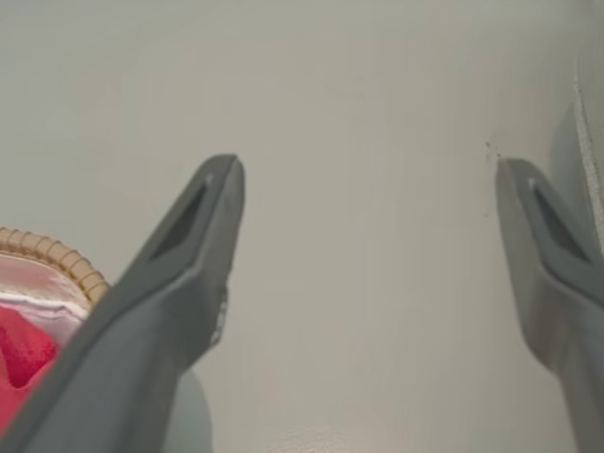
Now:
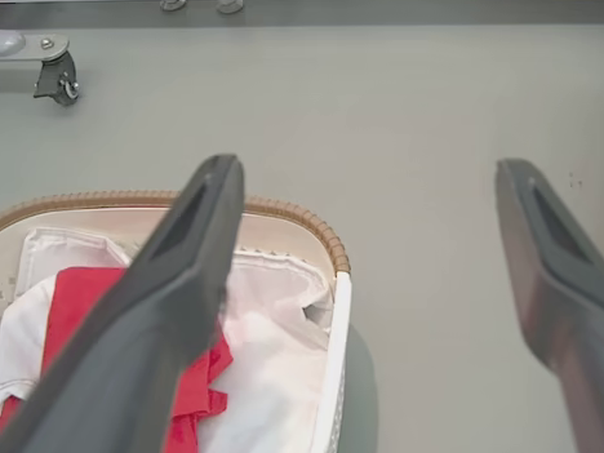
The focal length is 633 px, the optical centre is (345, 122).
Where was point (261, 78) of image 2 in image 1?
[97, 4]
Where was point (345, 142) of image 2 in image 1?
[199, 96]
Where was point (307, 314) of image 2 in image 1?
hidden
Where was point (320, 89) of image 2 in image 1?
[173, 21]
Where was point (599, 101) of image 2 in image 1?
[527, 43]
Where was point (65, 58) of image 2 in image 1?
out of view
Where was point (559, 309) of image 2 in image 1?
on the gripper
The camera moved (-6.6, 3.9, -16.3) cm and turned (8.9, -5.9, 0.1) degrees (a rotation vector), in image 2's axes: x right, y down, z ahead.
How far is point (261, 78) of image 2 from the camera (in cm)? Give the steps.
Same point in image 1: (97, 4)
Lens distortion: small
With the camera's turn undone = (97, 4) rotated by (-8.9, 5.9, -0.1) degrees = (173, 106)
Disparity in x = 173 - 261 = -88 px
Pixels from centre = 173 - 345 = -172 px
Depth = (focal length * move right - pixels from centre * move ahead) / disparity = (633 * (-6.6) - (-172) * (-16.3)) / (-88) = (-4177.8 - 2803.6) / (-88) = -6981.4 / (-88) = 79.3 cm
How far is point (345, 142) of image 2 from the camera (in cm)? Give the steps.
Same point in image 1: (199, 96)
Lens distortion: small
With the camera's turn undone = (199, 96) rotated by (-8.9, 5.9, -0.1) degrees = (266, 195)
Disparity in x = 266 - 345 = -79 px
Pixels from centre = 266 - 345 = -79 px
Depth = (focal length * move right - pixels from centre * move ahead) / disparity = (633 * (-6.6) - (-79) * (-16.3)) / (-79) = (-4177.8 - 1287.7) / (-79) = -5465.5 / (-79) = 69.2 cm
